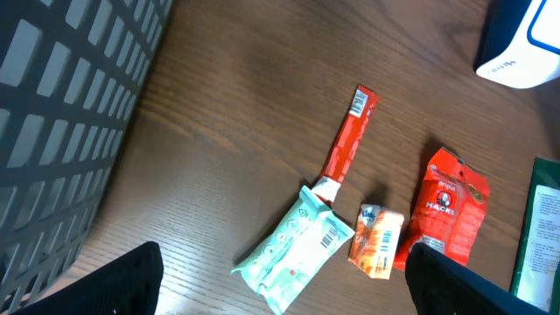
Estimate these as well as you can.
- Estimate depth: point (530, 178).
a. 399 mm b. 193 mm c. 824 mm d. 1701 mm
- a. 399 mm
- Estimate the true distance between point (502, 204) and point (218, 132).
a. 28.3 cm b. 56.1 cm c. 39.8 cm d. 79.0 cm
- c. 39.8 cm
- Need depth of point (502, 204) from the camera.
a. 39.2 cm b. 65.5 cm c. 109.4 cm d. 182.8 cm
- a. 39.2 cm
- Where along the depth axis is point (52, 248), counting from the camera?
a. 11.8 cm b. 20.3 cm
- b. 20.3 cm
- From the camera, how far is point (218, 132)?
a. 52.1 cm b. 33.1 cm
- b. 33.1 cm
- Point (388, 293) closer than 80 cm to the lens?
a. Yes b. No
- a. Yes
